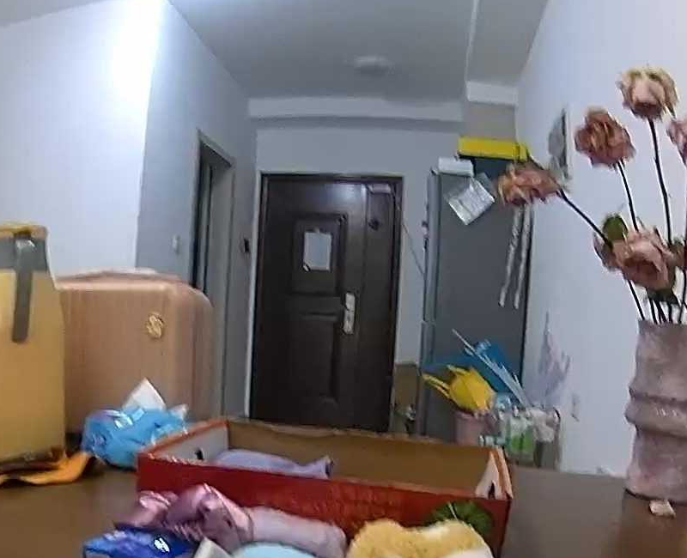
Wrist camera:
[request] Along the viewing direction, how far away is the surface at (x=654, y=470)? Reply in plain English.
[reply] Relative to the camera, the surface at (x=654, y=470) sits at a depth of 0.77 m.
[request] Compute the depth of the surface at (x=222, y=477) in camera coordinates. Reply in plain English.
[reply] The distance from the camera to the surface at (x=222, y=477) is 0.51 m.
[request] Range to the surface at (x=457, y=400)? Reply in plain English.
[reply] The surface at (x=457, y=400) has a depth from the camera of 3.00 m.
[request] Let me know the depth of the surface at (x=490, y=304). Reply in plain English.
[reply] The camera sees the surface at (x=490, y=304) at a depth of 3.40 m.
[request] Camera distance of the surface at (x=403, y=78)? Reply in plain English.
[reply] The surface at (x=403, y=78) lies at roughly 4.57 m from the camera.
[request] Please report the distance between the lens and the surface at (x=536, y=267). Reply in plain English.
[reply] In this image, the depth of the surface at (x=536, y=267) is roughly 3.18 m.
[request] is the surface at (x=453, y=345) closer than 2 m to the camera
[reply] No
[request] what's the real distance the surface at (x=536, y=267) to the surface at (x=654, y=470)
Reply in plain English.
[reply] The distance from the surface at (x=536, y=267) to the surface at (x=654, y=470) is 2.49 m.
